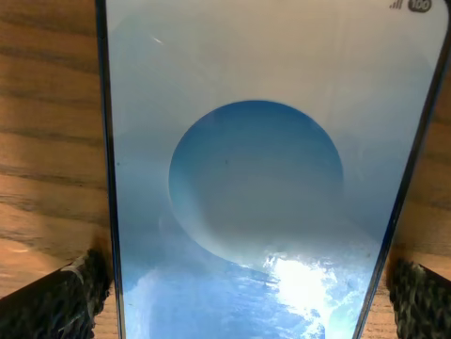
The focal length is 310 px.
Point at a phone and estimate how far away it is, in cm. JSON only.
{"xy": [270, 93], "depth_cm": 6.9}
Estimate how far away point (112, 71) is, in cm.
6.7
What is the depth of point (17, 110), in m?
0.08
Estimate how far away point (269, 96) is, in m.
0.07
